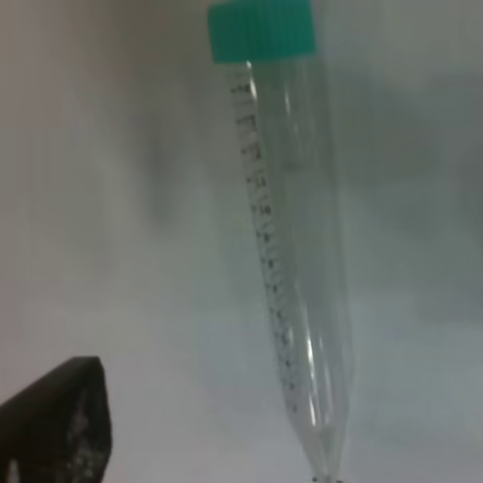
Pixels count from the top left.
Query: How far are you from the tube near (296, 252)? Measure from the fingertips. Report lengths in centimetres.
Result: 4.3 centimeters
